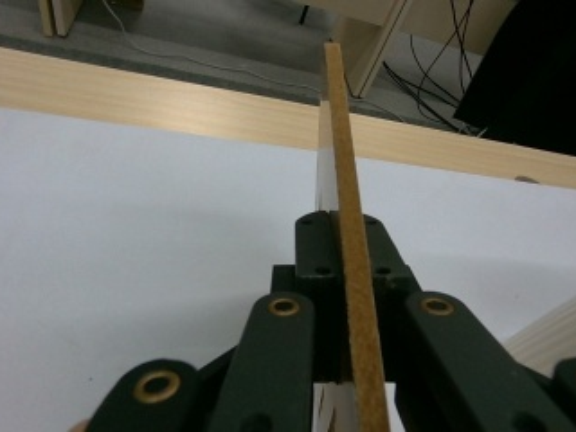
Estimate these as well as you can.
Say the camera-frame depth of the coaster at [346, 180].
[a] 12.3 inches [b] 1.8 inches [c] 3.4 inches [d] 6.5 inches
c
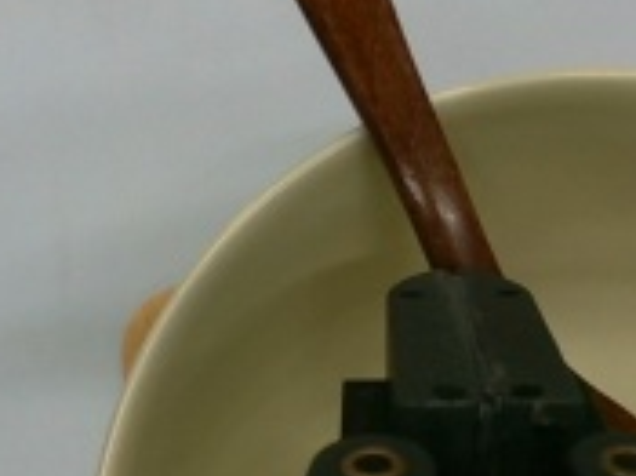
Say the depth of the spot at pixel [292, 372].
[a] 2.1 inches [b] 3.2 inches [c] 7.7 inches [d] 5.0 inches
d
